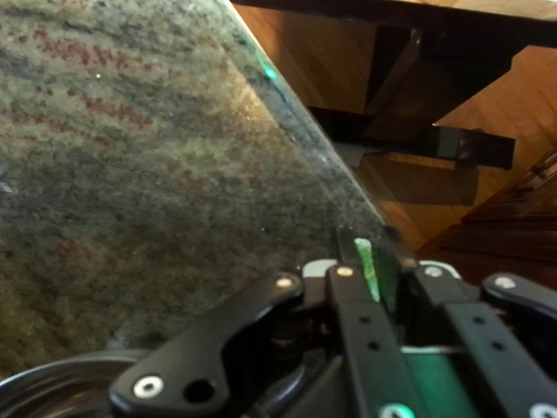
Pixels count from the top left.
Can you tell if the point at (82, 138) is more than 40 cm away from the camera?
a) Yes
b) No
b
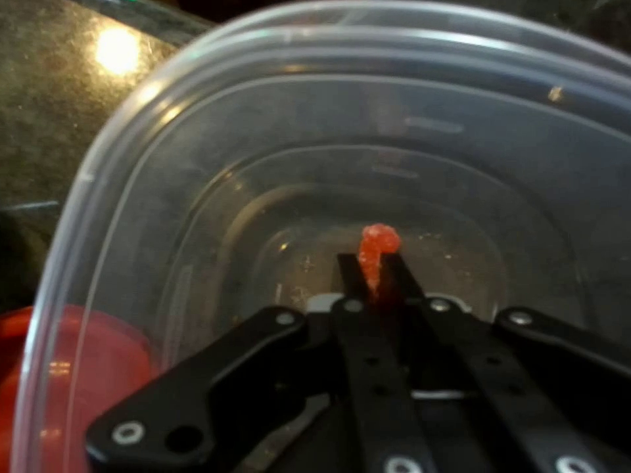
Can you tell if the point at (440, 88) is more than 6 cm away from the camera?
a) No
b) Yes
b
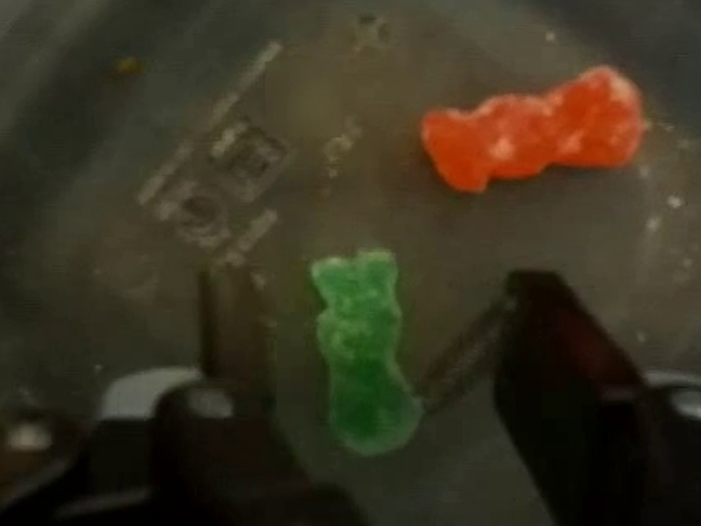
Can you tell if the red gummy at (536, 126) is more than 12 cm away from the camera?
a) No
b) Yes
b
